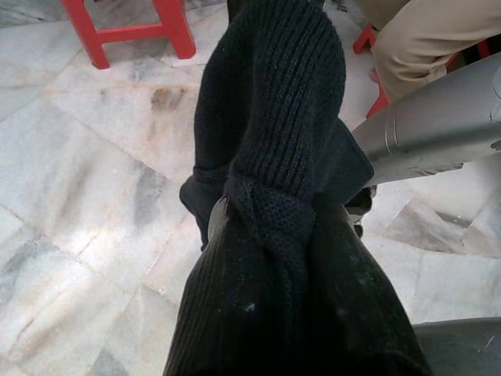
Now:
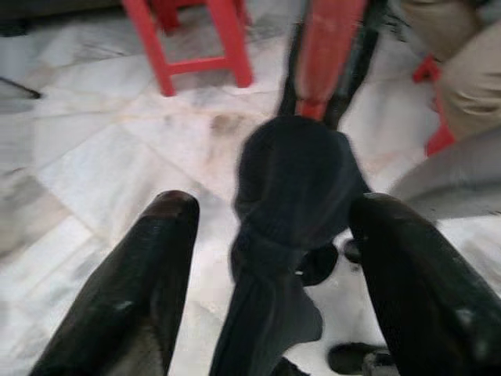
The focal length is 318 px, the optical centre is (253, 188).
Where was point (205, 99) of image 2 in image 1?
[143, 72]
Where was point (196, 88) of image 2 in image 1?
[133, 59]
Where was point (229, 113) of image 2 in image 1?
[170, 87]
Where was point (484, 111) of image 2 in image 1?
[416, 77]
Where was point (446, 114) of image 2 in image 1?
[383, 81]
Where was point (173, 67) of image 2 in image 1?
[104, 35]
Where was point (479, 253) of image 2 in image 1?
[415, 215]
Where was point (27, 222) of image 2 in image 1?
out of view
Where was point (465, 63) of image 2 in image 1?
[398, 29]
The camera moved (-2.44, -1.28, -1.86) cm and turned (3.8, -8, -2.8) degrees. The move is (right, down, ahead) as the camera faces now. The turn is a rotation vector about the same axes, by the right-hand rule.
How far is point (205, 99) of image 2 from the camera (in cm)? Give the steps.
In image 1: (143, 72)
Lens distortion: small
Corrected for the turn = (143, 72) rotated by (-3.8, 8, 2.8) degrees = (197, 95)
Disparity in x = 197 - 205 = -8 px, too small to triangulate
Depth ≈ 109.1 cm
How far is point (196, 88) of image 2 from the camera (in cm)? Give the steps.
In image 1: (133, 59)
Lens distortion: small
Corrected for the turn = (133, 59) rotated by (-3.8, 8, 2.8) degrees = (189, 83)
Disparity in x = 189 - 196 = -7 px, too small to triangulate
Depth ≈ 111.4 cm
